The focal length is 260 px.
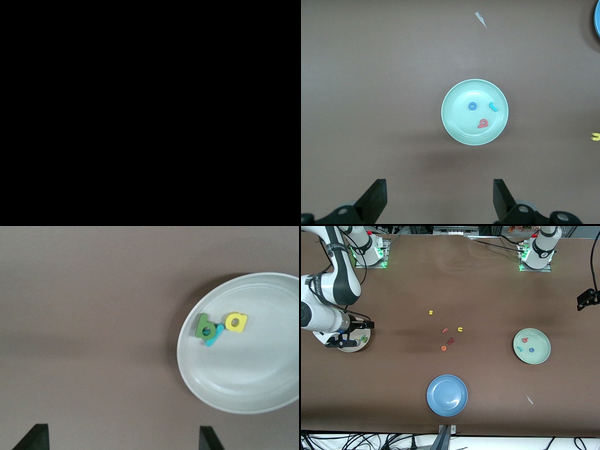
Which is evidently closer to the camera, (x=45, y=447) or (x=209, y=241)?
(x=45, y=447)

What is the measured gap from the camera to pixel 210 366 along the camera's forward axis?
0.362 m

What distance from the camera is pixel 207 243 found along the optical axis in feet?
0.996

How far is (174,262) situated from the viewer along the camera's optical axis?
0.314m

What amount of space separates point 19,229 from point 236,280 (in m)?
0.267

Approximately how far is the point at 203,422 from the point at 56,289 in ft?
0.970

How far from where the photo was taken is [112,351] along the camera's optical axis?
0.365 meters

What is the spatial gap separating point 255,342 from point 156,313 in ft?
0.457

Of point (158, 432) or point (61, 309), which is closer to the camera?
point (61, 309)

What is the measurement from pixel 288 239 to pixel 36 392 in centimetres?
40.8

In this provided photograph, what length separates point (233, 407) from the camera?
1.222 ft

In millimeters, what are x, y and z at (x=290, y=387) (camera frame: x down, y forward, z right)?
(69, 361, 198)

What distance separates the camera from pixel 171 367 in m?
0.372

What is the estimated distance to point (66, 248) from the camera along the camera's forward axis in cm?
31.2

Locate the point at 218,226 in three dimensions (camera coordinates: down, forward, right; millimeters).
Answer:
(-129, 296, 80)

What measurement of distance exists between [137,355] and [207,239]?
0.178m

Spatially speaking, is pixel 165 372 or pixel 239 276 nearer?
pixel 239 276

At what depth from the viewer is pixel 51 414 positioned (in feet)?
1.367

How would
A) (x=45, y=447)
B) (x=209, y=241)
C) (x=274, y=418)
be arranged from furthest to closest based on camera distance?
(x=274, y=418) → (x=209, y=241) → (x=45, y=447)

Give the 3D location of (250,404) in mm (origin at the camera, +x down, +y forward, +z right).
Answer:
(97, 373, 147)

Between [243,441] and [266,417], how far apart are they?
5.8cm

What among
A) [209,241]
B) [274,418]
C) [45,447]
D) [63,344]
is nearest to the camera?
[45,447]

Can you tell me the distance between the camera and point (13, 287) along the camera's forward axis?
33.4cm
